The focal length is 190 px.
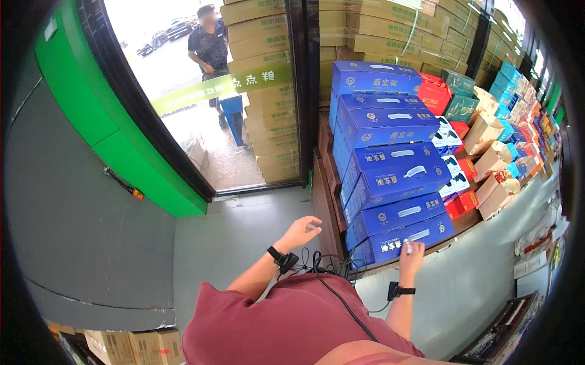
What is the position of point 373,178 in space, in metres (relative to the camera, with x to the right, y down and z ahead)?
(0.266, 0.013, 0.545)

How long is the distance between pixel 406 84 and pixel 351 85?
0.852 feet

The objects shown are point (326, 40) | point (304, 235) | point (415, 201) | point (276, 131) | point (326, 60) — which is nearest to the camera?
point (304, 235)

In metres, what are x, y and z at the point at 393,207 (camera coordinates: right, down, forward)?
(0.379, 0.121, 0.593)

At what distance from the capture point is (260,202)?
66.64 inches

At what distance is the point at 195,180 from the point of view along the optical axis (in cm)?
132.0

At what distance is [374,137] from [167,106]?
42.33 inches

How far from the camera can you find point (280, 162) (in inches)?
60.13

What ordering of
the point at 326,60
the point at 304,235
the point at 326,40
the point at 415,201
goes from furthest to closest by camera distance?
the point at 326,60 > the point at 326,40 > the point at 415,201 > the point at 304,235

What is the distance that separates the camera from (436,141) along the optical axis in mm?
656

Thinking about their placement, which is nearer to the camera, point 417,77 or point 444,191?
point 417,77

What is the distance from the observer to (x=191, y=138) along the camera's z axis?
1690mm

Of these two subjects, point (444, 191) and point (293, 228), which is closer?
point (293, 228)

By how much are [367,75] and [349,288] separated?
0.735 meters

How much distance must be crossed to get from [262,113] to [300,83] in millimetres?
1120

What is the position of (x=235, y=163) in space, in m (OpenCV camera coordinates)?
(-0.565, -0.112, 1.925)

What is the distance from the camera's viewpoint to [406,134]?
57.2 cm

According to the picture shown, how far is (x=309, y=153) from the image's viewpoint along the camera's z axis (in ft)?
4.120

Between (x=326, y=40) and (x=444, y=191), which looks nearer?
(x=444, y=191)

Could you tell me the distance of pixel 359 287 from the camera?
127.6 cm

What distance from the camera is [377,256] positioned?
1.686ft

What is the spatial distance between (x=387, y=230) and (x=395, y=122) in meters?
0.374

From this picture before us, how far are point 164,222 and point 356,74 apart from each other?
68.04 inches
